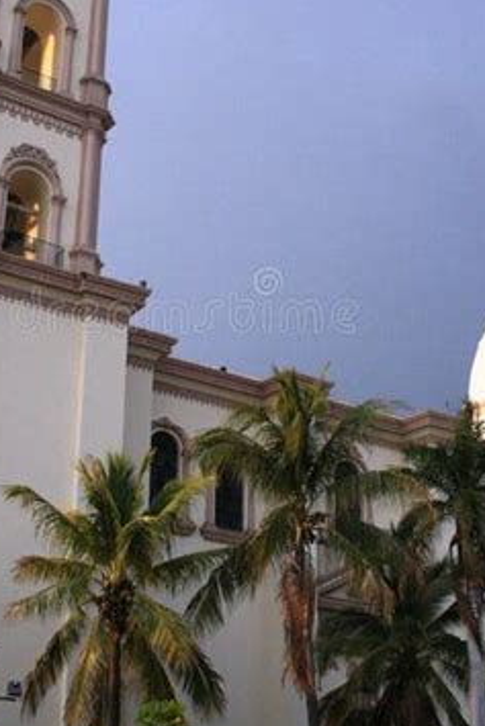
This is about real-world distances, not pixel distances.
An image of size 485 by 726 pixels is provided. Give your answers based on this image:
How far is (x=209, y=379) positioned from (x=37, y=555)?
7427mm

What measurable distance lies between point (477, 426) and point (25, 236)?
1110 centimetres

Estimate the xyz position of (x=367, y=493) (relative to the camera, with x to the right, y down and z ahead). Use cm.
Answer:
(221, 232, 2246)

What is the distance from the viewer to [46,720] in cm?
2325

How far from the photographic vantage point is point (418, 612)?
25.4 metres

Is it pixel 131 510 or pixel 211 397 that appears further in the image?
pixel 211 397

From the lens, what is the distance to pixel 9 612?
75.0 ft

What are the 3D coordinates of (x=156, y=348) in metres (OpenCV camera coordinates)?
(-1.97, -0.33, 28.53)

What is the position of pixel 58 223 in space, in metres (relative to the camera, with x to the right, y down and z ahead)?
(-4.20, -3.17, 28.15)

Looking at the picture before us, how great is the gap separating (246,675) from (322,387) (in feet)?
26.8

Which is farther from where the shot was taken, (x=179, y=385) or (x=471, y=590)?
(x=179, y=385)

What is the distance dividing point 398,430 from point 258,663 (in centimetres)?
830

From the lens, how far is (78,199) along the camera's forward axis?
28512 mm

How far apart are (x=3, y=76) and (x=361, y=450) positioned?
1319cm

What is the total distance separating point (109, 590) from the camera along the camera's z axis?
844 inches

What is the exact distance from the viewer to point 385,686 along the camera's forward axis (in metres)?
24.9

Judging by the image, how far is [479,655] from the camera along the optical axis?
80.5 feet

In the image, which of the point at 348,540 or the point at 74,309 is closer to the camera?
the point at 348,540

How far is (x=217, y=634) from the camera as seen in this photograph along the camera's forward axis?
27.7 m

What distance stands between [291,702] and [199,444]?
7506mm

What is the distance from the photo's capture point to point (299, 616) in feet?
69.9
